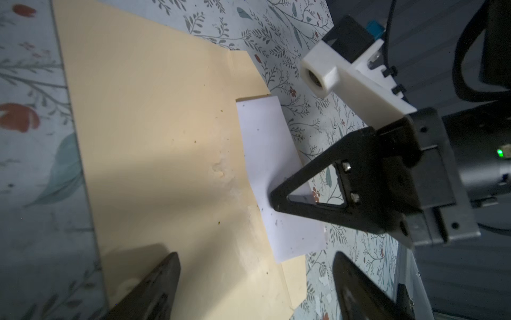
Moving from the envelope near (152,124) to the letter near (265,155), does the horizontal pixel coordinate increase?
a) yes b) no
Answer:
a)
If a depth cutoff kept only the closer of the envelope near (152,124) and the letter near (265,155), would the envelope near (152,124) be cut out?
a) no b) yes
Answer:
a)
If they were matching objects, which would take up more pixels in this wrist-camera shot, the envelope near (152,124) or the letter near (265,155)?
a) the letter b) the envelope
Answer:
b)
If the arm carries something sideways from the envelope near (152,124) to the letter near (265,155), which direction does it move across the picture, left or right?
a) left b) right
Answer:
b)
